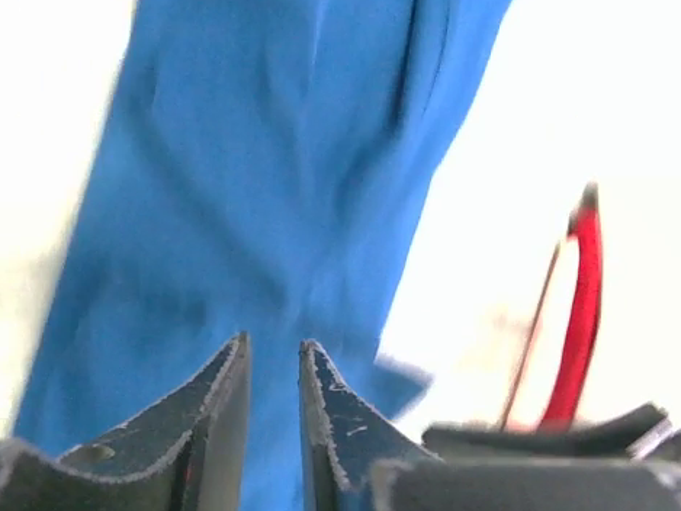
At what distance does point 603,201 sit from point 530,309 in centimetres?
11.4

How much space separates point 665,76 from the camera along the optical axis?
59.5 centimetres

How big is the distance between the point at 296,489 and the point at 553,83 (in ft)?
1.16

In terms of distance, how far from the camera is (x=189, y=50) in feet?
0.78

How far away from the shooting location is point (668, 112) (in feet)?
2.05

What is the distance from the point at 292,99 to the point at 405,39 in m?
0.08

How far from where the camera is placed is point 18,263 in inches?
8.52

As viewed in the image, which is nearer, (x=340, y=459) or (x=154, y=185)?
(x=340, y=459)

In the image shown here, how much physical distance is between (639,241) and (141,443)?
54.3 cm

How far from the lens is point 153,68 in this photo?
230 mm

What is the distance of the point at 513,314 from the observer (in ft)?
1.66

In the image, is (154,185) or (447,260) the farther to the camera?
(447,260)

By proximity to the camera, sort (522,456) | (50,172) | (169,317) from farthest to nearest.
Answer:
(522,456) > (169,317) > (50,172)

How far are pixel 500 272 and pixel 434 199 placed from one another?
0.12 meters

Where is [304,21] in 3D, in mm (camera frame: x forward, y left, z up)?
(272, 18, 110)

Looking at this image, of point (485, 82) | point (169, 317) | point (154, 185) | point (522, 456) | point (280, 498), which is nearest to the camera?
point (154, 185)

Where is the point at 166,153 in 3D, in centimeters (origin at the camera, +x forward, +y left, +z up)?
(24.1, 7.5, 4.4)

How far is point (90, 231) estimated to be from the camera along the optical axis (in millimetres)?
227

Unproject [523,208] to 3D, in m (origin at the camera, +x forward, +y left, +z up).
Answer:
(0.470, -0.146, 0.037)

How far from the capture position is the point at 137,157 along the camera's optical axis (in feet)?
0.76

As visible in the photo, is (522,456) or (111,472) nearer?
(111,472)

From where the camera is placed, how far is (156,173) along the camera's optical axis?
0.24 metres

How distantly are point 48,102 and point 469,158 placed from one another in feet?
0.91
